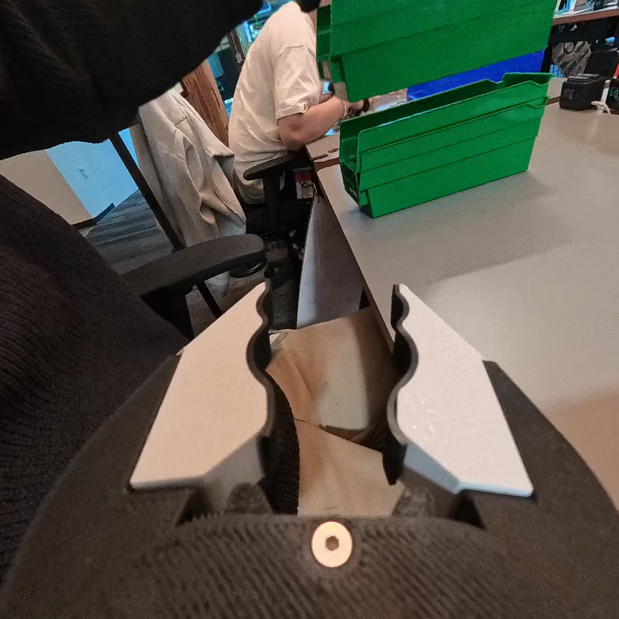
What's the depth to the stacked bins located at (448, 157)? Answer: Approximately 18.7 inches.
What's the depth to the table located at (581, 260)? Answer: Approximately 12.7 inches.
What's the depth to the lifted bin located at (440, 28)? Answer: Approximately 15.1 inches.
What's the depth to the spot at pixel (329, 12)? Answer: Approximately 15.1 inches.
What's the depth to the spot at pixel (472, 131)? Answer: Approximately 18.0 inches.
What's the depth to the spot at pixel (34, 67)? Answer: Approximately 12.3 inches.
